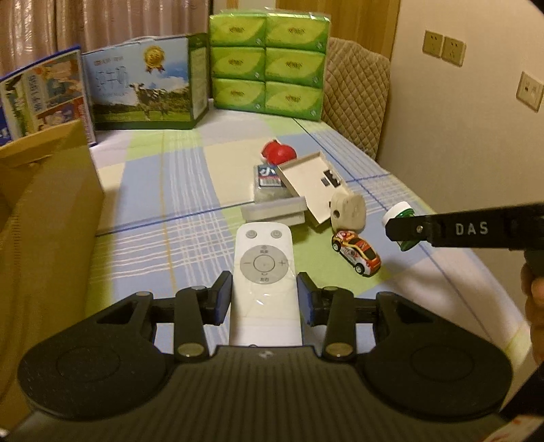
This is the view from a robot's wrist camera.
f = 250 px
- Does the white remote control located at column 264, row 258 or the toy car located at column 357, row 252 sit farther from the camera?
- The toy car.
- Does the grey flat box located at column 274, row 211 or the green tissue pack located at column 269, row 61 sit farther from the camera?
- The green tissue pack.
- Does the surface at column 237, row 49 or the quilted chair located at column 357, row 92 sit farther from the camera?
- The quilted chair located at column 357, row 92.
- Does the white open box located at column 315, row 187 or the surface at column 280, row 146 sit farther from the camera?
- The surface at column 280, row 146.
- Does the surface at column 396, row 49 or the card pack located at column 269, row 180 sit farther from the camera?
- The surface at column 396, row 49.
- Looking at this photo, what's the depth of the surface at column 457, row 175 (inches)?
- About 26.0 in.
